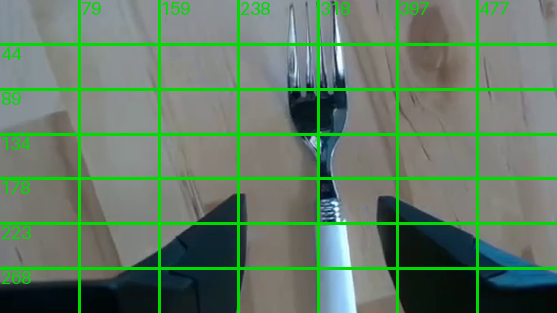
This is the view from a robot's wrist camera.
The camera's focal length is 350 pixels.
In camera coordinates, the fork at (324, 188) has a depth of 5.6 in.
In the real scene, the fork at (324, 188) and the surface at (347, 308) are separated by 2.0 in, point to point.
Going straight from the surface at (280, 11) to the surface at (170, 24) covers 1.8 in.
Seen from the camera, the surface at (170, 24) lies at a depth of 5.5 in.
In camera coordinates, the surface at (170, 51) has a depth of 5.6 in.
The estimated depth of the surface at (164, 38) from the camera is 5.6 in.
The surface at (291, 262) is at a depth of 6.0 in.
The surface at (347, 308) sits 5.6 in from the camera.
